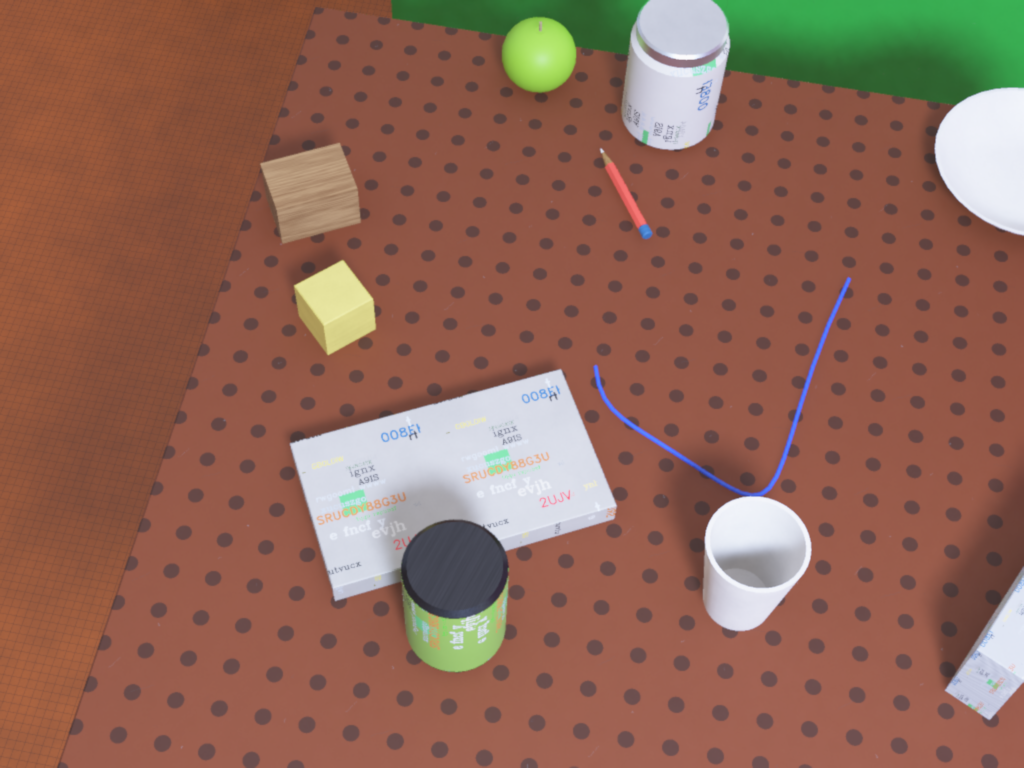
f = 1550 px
lens-to-point [70, 598] distance: 215.5 cm
the box located at [447, 471] range from camera: 118.8 cm
the cube located at [335, 307] ↔ the box located at [447, 471] distance: 16.5 cm
line length the cup located at [753, 559] to point [255, 75]: 175.0 cm
depth of point [255, 75]: 265.7 cm
point [157, 632] ↔ point [333, 539] distance: 14.5 cm
the cup located at [753, 559] range from camera: 116.1 cm
the cube located at [335, 307] depth from viewpoint: 123.7 cm
